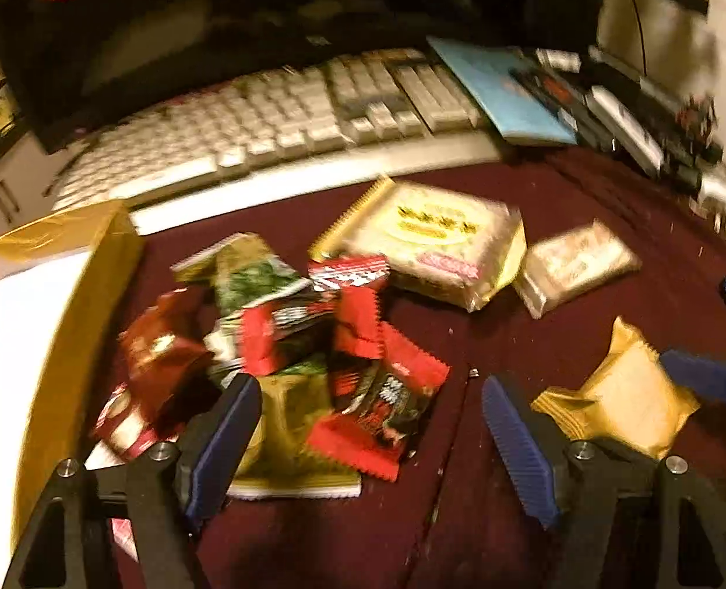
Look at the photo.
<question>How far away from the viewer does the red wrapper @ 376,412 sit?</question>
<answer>approximately 13.0 centimetres</answer>
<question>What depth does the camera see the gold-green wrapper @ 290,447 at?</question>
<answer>approximately 12.0 centimetres</answer>
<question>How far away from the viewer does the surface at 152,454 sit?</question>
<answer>approximately 7.0 centimetres</answer>
